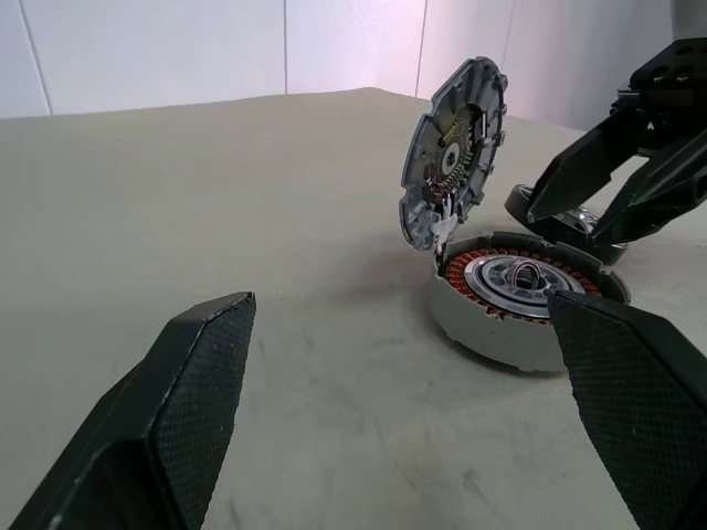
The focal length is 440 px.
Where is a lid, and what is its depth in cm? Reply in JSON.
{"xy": [457, 137], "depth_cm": 20.0}
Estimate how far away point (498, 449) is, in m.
0.162
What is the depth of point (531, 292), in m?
0.210
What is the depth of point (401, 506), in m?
0.143
